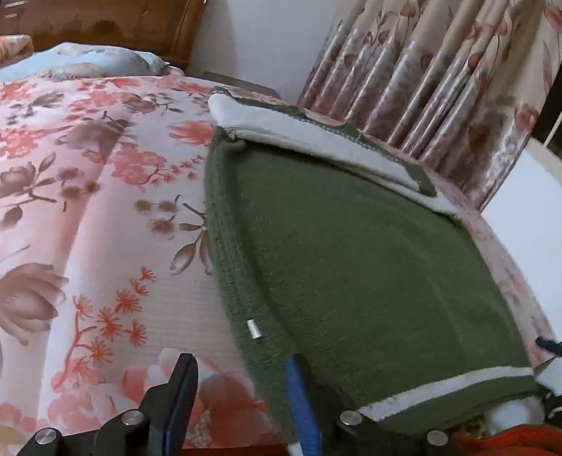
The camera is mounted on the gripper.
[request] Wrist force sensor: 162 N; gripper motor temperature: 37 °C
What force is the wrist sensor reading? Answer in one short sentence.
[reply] The wrist force sensor reads 162 N.
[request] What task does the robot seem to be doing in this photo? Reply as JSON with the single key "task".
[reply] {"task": "folding or laying out a green garment on a bed"}
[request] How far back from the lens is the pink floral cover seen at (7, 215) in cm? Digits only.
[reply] 13.3
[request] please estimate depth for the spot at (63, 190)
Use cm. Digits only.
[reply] 16.8
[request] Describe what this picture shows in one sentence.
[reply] A dark green piece of fabric with white edging lies on a pink floral bed cover, with gripper parts at the bottom edge and patterned curtains behind.
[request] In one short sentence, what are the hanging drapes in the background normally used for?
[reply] They are normally used to cover a window for privacy and to block light.
